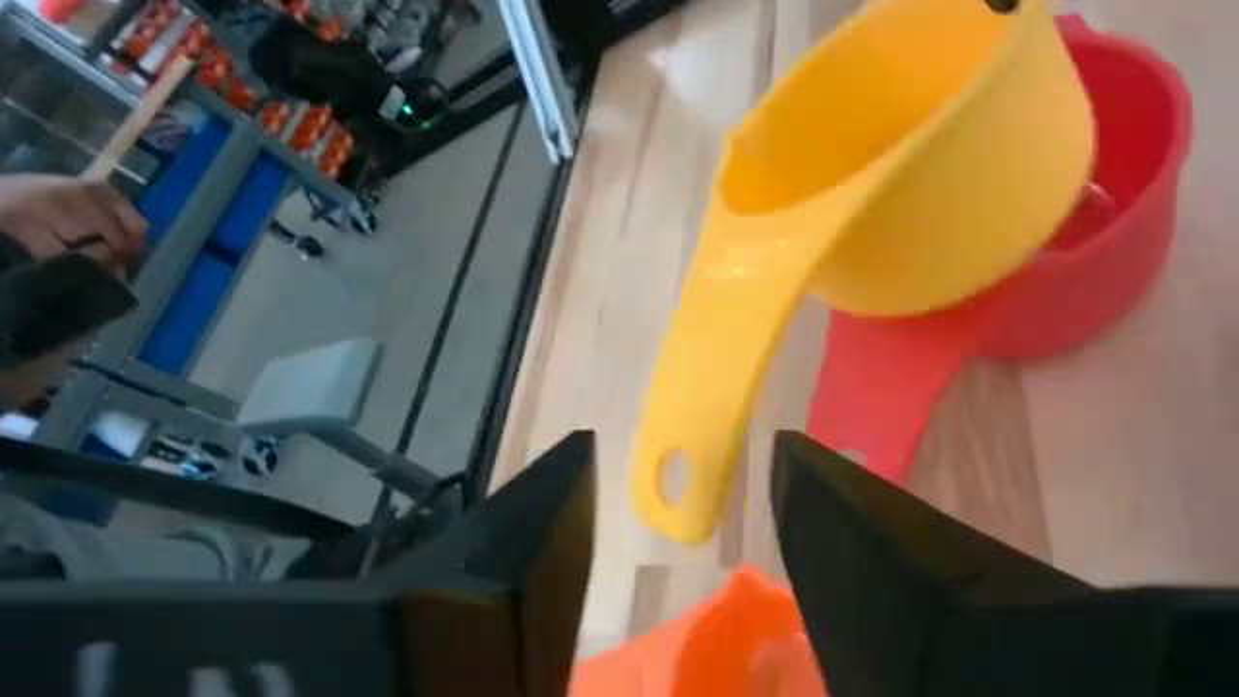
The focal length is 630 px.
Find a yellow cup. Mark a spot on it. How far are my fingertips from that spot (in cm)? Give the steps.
Where the fingertips would meet: at (693, 461), depth ≈ 10.9 cm
Yellow cup: at (901, 177), depth ≈ 11.5 cm
Ahead = object depth − fingertip depth = 11.5 − 10.9 = 0.6 cm
Right of the fingertips ≈ 3.9 cm
Down from the fingertips ≈ -5.1 cm
Straight-line distance = √(ahead² + right² + down²) = √(0.6² + 3.9² + (-5.1)²) = 6.4 cm
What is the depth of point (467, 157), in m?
0.535
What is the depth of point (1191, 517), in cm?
14.9
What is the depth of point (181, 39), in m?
2.780
